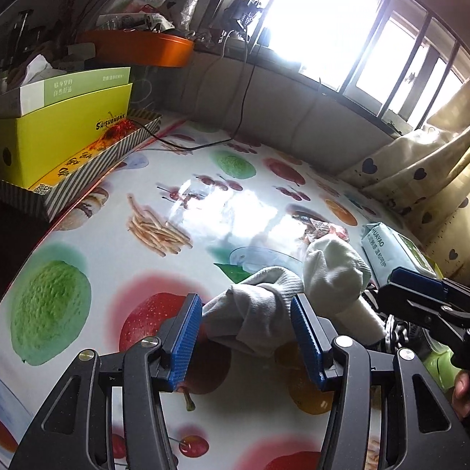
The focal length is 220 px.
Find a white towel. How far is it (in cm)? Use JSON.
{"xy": [248, 319], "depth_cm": 13.4}
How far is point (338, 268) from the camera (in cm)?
15.4
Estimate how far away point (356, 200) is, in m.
0.50
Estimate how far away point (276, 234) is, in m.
0.28
